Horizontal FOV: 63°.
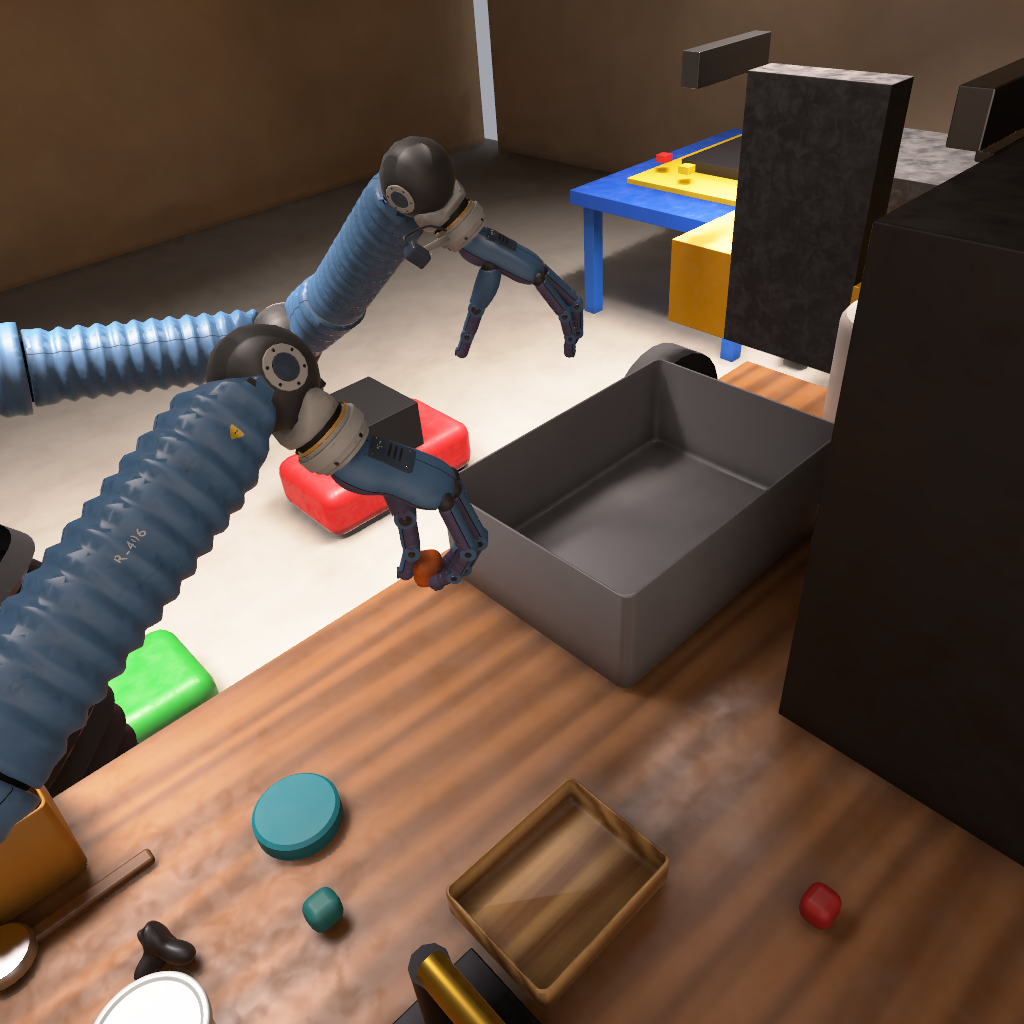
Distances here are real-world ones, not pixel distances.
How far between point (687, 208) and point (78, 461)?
100.62 inches

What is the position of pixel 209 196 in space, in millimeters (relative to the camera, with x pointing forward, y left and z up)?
(5242, 1896, 1978)

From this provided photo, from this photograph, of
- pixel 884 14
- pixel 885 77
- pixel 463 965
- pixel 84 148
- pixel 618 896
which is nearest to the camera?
pixel 463 965

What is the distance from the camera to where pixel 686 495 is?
1.26 m

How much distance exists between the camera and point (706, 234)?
2406 millimetres

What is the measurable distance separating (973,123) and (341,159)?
5694 millimetres

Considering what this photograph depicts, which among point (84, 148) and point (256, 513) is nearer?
point (256, 513)

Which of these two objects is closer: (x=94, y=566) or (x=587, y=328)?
(x=94, y=566)

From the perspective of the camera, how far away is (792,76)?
193.0 cm

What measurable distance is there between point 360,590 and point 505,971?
1.82 metres

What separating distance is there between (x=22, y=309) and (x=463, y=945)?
4716mm

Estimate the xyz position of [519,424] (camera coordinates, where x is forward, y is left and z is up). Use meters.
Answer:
(3.176, -0.028, 0.332)

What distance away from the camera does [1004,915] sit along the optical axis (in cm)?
74.5

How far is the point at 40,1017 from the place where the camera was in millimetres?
733

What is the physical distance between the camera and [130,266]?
4851mm

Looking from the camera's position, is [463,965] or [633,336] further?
[633,336]

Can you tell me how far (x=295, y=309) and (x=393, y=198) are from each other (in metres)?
0.35

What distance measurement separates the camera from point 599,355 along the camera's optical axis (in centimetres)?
357.6

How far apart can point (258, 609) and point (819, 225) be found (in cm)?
184.0

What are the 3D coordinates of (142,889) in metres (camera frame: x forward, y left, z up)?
(0.821, 0.363, -0.371)

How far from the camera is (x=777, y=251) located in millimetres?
2167

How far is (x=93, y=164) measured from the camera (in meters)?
4.72

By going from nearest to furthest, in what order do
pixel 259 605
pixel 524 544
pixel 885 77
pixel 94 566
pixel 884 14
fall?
pixel 94 566
pixel 524 544
pixel 885 77
pixel 259 605
pixel 884 14
